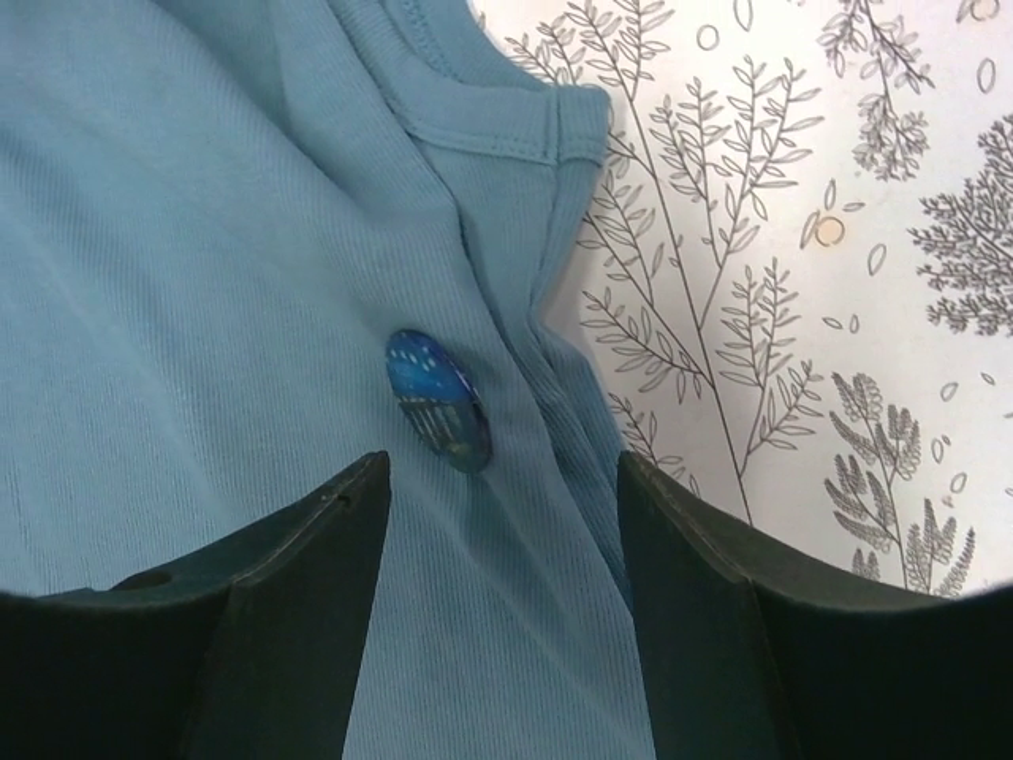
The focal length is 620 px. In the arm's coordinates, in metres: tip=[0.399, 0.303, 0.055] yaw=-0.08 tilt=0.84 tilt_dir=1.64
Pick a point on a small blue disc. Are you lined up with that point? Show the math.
Small blue disc: at (437, 396)
Where the gripper would land if lowered straight down: (518, 451)
Error right in the image ≈ -0.020 m
Error up in the image ≈ 0.015 m
Image right, in the arm's axes = (cos(yaw), sin(yaw)) = (cos(-0.08), sin(-0.08)) = (0.997, -0.080)
Image up, in the arm's axes = (-sin(yaw), cos(yaw)) = (0.080, 0.997)
Move = error right × image right + error up × image up = -0.020 × (0.997, -0.080) + 0.015 × (0.080, 0.997) = (-0.019, 0.017) m
Target = tip + move = (0.399, 0.303) + (-0.019, 0.017) = (0.380, 0.320) m
Length of the move = √((-0.019)² + 0.017²) = 0.025 m
Lined up (within 0.02 m)? 0.025 ≥ 0.02, so no
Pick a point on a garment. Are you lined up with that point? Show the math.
Garment: at (250, 189)
Where the gripper would land if lowered straight down: (518, 451)
Error right in the image ≈ -0.076 m
Error up in the image ≈ 0.074 m
Image right, in the arm's axes = (cos(yaw), sin(yaw)) = (cos(-0.08), sin(-0.08)) = (0.997, -0.080)
Image up, in the arm's axes = (-sin(yaw), cos(yaw)) = (0.080, 0.997)
Move = error right × image right + error up × image up = -0.076 × (0.997, -0.080) + 0.074 × (0.080, 0.997) = (-0.070, 0.080) m
Target = tip + move = (0.399, 0.303) + (-0.070, 0.080) = (0.329, 0.383) m
Length of the move = √((-0.070)² + 0.080²) = 0.106 m
Lined up (within 0.02 m)? 0.106 ≥ 0.02, so no
